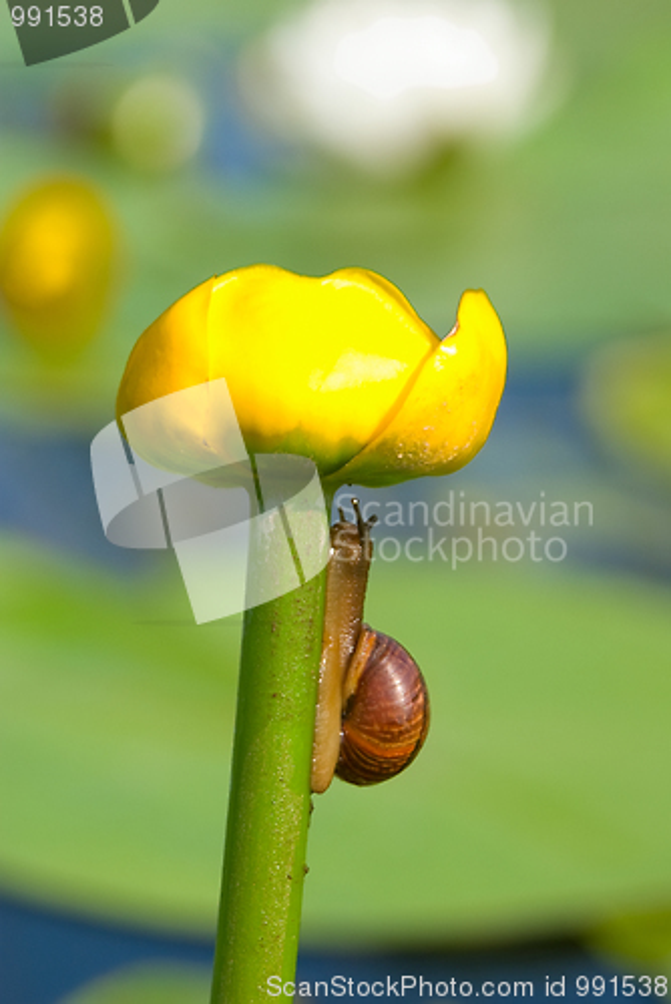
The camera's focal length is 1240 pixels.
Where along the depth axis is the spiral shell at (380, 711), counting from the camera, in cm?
14.3 cm.
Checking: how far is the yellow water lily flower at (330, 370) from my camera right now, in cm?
11.5 cm.
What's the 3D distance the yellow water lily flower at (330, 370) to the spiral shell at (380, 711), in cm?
4.6 cm.
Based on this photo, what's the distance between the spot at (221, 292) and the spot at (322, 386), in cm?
1.3 cm.
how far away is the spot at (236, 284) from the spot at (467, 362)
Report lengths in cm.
2.4 cm.
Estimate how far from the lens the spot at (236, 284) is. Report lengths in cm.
11.8 cm.
